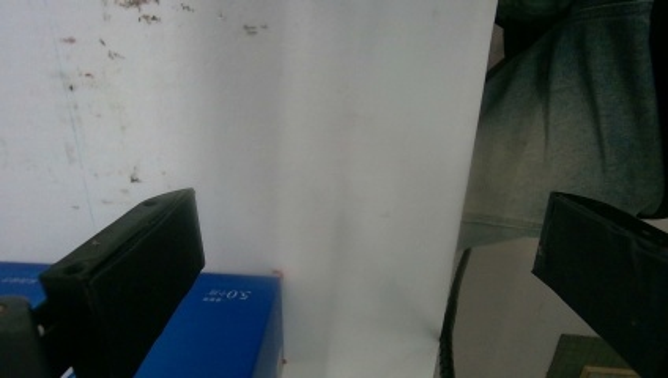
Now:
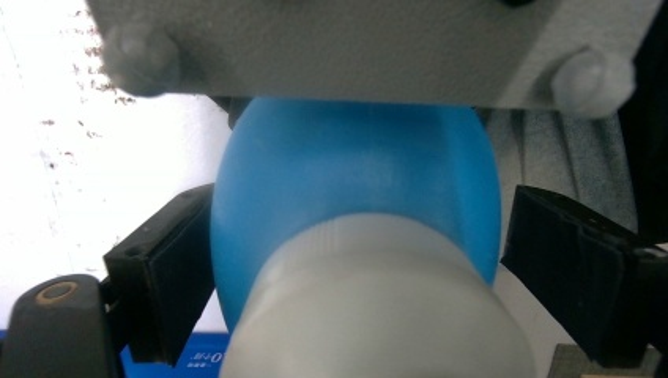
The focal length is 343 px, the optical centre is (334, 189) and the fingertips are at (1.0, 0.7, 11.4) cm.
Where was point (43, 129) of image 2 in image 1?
[64, 48]
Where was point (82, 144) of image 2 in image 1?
[103, 65]
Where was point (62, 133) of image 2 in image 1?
[83, 52]
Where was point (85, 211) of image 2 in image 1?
[104, 139]
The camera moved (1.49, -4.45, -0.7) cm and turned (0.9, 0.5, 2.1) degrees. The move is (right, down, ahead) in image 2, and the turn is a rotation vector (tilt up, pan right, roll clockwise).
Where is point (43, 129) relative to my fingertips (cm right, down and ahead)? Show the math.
In image 1: (64, 48)
Lens distortion: small
Corrected for the turn = (64, 48) rotated by (-0.9, -0.5, -2.1) degrees = (56, 63)
Shift in y = 63 - 129 = -66 px
Pixels from centre = 63 - 189 = -126 px
Depth = (focal length * move down - pixels from centre * move ahead) / shift = (343 * (-4.45) - (-126) * (-0.7)) / (-66) = (-1526.35 - 88.2) / (-66) = -1614.55 / (-66) = 24.5 cm
Right of the camera: about -21.0 cm
Down from the camera: about -4.3 cm
Offset = (right, down, depth) - fingertips = (-21.0, -4.3, 24.5) - (1.0, 0.7, 11.4) = (-22.0, -5.0, 13.1) cm
Between the fingers? no
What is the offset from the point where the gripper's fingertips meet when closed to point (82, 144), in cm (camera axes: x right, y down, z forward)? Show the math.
In image 1: (103, 65)
Lens distortion: small
Corrected for the turn = (103, 65) rotated by (-0.9, -0.5, -2.1) degrees = (96, 79)
Shift in y = 79 - 144 = -65 px
Pixels from centre = 79 - 189 = -110 px
Depth = (focal length * move down - pixels from centre * move ahead) / shift = (343 * (-4.45) - (-110) * (-0.7)) / (-65) = (-1526.35 - 77) / (-65) = -1603.35 / (-65) = 24.7 cm
Right of the camera: about -18.3 cm
Down from the camera: about -3.3 cm
Offset = (right, down, depth) - fingertips = (-18.3, -3.3, 24.7) - (1.0, 0.7, 11.4) = (-19.3, -4.0, 13.3) cm
Between the fingers? no
